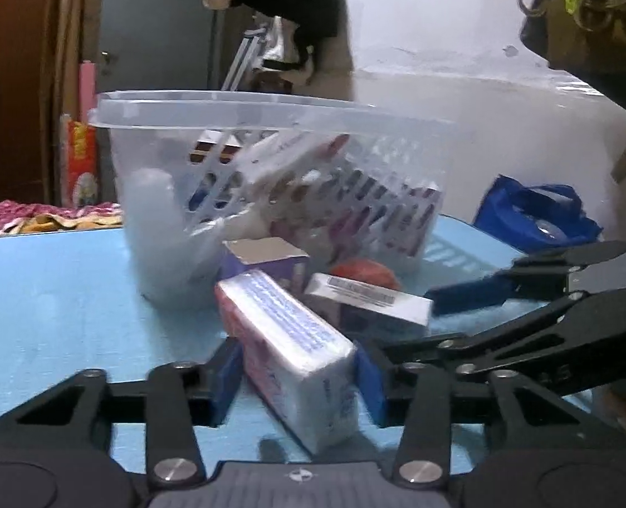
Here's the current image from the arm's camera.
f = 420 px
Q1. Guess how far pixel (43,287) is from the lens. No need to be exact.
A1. Looks like 25 centimeters.

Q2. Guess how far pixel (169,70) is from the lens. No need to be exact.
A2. Looks like 236 centimeters.

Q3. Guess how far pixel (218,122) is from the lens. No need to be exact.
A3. Looks like 20 centimeters.

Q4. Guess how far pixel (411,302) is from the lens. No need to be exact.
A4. Looks like 23 centimeters.

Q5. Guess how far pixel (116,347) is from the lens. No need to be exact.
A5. Looks like 21 centimeters.

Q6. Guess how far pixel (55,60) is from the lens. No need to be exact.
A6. Looks like 190 centimeters.

